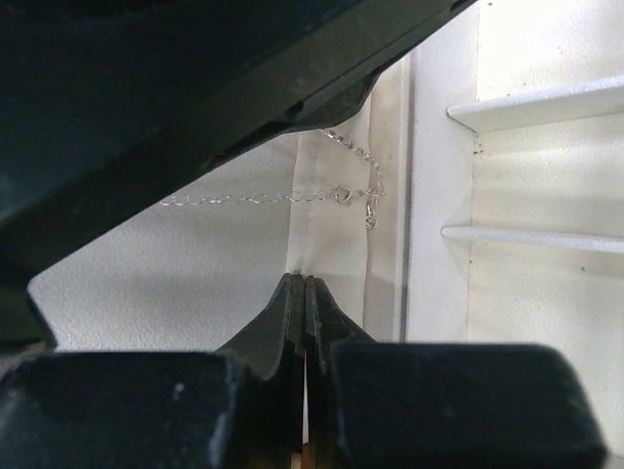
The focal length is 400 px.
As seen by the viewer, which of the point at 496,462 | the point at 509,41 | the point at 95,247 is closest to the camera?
the point at 496,462

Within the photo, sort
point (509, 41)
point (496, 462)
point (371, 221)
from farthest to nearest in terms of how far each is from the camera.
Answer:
point (509, 41) → point (371, 221) → point (496, 462)

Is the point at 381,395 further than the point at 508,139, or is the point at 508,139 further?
the point at 508,139

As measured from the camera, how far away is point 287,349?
3.17 inches

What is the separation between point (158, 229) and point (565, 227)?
0.161 meters

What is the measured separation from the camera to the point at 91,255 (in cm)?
12.0

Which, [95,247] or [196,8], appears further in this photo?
[95,247]

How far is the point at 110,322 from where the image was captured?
4.88 inches

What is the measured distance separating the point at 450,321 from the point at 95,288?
0.144 metres

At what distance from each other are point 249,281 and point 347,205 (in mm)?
48

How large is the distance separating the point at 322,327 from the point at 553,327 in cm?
12.8

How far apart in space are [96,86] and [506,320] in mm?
189

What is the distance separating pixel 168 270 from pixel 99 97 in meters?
0.103

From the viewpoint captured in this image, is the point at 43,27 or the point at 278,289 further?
the point at 278,289

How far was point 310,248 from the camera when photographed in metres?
0.156

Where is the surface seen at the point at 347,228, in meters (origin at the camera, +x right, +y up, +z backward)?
(0.014, 0.002, -0.160)

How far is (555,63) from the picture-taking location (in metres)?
0.172

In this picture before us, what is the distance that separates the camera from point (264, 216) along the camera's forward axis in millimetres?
150

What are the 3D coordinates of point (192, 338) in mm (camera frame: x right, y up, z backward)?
(-41, -36, -138)

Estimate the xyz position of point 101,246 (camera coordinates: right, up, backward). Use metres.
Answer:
(-0.064, -0.004, -0.121)

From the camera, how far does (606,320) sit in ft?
0.517

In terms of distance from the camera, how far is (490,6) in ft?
0.623

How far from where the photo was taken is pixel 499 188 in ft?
0.605
